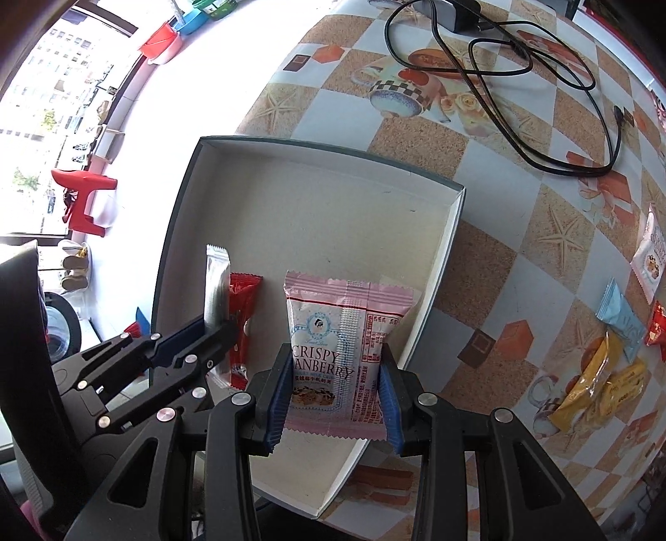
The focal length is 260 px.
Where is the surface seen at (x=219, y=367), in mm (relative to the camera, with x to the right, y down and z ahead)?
(-84, 59, 164)

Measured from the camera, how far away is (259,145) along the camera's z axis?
0.548ft

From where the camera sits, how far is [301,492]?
18.8 cm

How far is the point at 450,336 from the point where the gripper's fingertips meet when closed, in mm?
87

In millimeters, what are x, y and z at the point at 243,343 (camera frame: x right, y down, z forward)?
(-73, 46, 189)

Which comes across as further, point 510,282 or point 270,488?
point 270,488

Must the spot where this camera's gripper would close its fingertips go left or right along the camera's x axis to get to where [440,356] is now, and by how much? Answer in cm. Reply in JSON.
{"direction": "right", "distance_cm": 7.3}

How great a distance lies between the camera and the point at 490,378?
157mm

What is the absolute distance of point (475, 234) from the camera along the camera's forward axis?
157mm

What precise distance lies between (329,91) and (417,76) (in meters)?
0.078

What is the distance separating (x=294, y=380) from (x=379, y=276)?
0.309 ft

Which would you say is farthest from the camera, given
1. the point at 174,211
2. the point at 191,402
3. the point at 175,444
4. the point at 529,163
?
the point at 174,211

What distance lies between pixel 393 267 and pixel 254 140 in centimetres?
13.7

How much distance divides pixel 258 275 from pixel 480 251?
0.166m

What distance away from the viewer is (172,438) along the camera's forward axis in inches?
2.12

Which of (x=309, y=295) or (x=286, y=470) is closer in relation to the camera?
(x=309, y=295)

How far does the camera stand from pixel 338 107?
0.175 metres

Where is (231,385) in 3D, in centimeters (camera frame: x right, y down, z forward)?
(-8.5, 8.2, 18.7)

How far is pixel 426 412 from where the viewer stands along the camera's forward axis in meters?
0.071

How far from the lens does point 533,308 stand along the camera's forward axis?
14.7cm

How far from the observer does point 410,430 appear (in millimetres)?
68

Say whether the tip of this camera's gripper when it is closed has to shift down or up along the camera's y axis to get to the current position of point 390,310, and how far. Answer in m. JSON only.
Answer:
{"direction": "up", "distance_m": 0.026}

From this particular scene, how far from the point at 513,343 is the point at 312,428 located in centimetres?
14.9

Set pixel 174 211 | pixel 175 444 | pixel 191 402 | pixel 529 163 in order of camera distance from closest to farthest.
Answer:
pixel 175 444, pixel 191 402, pixel 529 163, pixel 174 211

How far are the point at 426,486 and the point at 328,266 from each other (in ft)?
0.495

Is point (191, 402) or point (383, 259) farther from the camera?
point (383, 259)

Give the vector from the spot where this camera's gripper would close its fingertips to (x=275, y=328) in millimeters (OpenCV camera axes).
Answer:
(-47, -2, 63)
